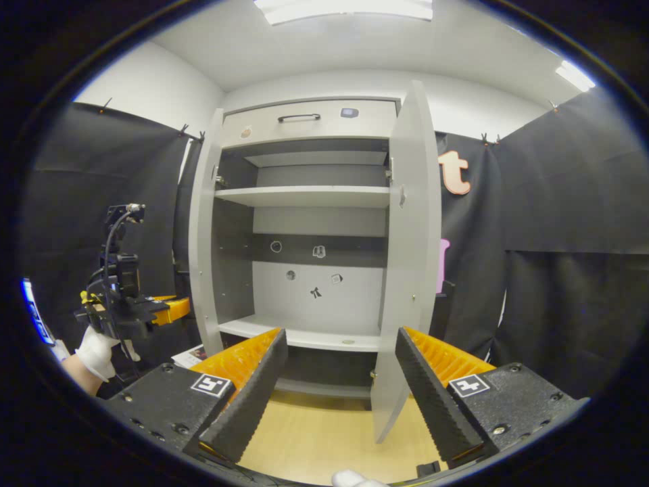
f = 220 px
Q1. Is the spot at (343, 93) nearer to the point the photo was taken from than the spot at (517, 197)?
A1. no

Q2. Report the depth value at the spot at (508, 320). Roughly is fine.
A2. Depth: 76 cm.

Q3. Estimate depth: the spot at (489, 130). Roughly is fine.
A3. Around 94 cm.

Q4. I'm wondering how far the spot at (450, 116) is from the spot at (383, 134). Roughly is fine.
A4. Looks like 108 cm.

Q5. Between the spot at (450, 116) and the spot at (383, 134), what's closest to the camera?
A5. Going with the spot at (383, 134).

Q6. Checking: how far is the spot at (408, 159) from my camera right now? Roughly is fine.
A6. Somewhere near 30 cm.

Q7. What's the as-the-crow-flies distance from the spot at (517, 197) to the spot at (343, 93)? Roughly is fine.
A7. I get 137 cm.

